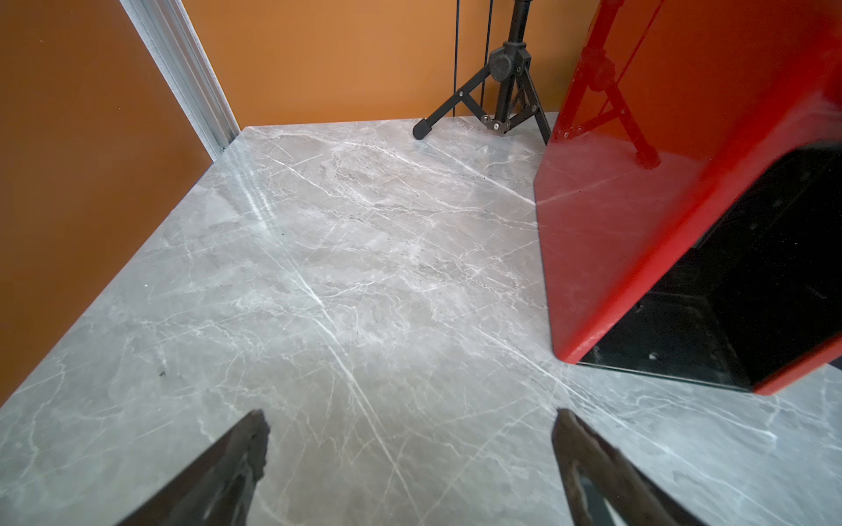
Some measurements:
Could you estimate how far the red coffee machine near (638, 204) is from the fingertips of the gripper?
Around 4.6 in, I'd say.
